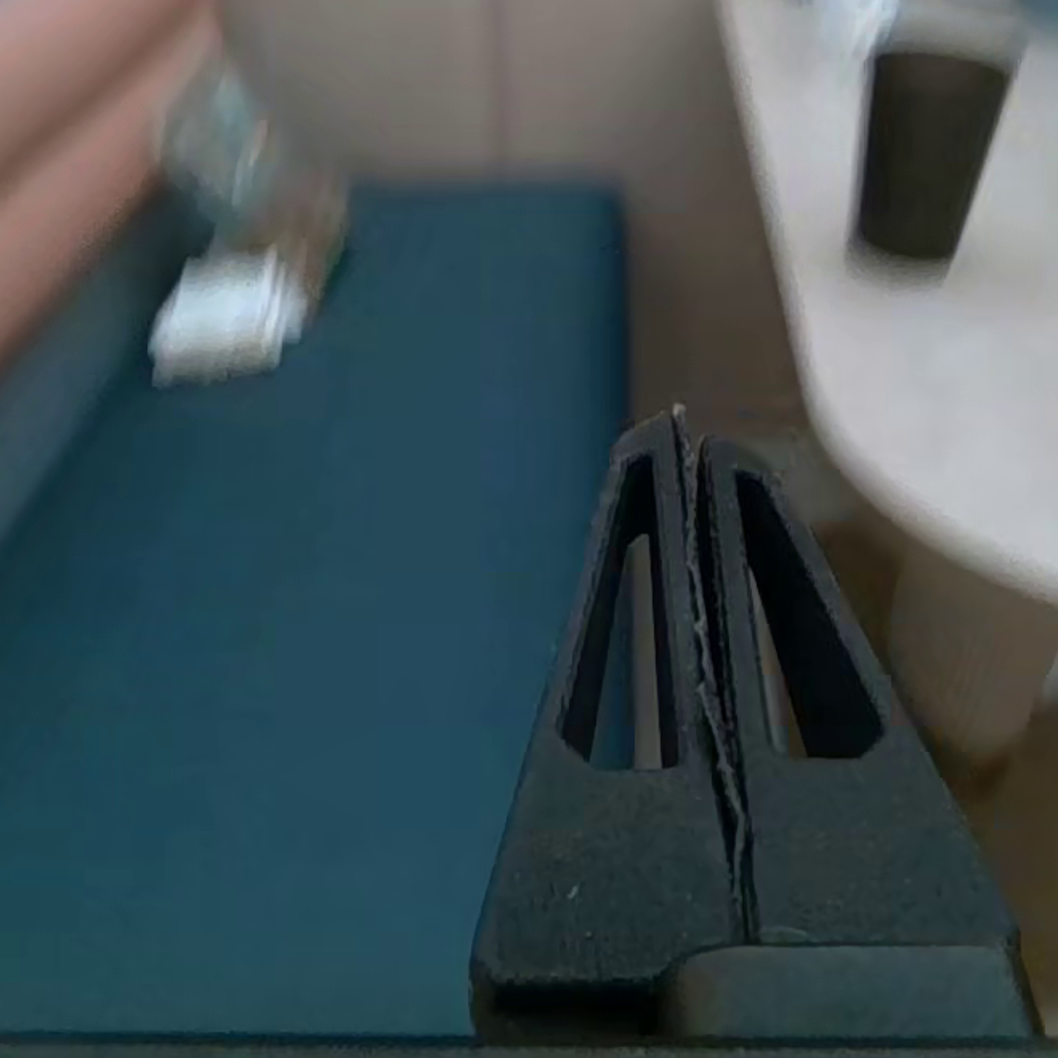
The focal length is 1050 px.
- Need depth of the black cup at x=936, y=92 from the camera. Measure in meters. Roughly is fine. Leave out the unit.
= 0.52
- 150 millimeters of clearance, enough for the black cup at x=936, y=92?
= Yes.
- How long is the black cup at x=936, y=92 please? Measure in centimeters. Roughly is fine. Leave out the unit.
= 10
